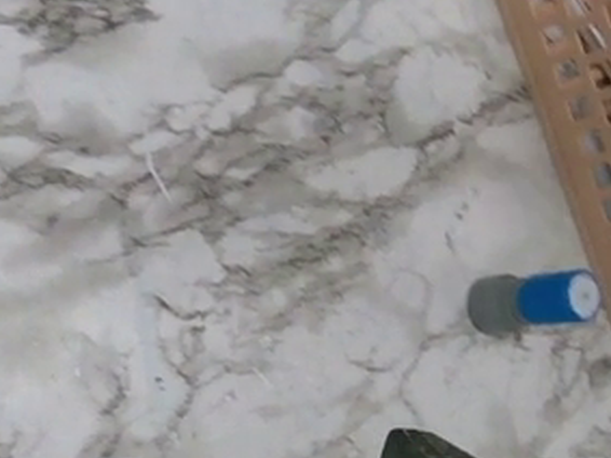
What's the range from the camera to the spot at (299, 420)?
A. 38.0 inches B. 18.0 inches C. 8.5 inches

B.

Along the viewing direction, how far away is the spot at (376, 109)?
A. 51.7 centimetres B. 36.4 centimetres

A.

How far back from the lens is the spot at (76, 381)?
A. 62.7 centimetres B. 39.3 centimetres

B.

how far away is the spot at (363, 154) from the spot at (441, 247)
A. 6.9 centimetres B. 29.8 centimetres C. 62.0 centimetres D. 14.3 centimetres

A.

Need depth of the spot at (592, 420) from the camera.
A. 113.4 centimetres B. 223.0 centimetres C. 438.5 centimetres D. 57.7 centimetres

D.

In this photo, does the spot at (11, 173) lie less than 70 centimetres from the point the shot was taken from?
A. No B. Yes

B.

